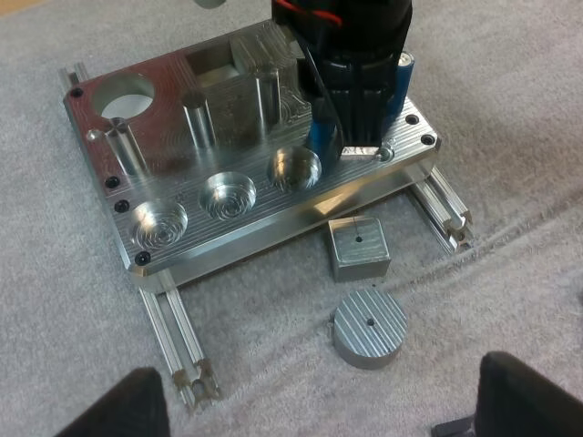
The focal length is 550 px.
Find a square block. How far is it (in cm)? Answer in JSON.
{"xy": [359, 249], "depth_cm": 40.4}
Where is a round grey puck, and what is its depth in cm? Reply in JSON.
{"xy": [369, 318], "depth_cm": 37.8}
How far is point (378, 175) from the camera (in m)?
0.407
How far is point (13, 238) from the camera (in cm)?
44.3
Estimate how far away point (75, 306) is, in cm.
41.4
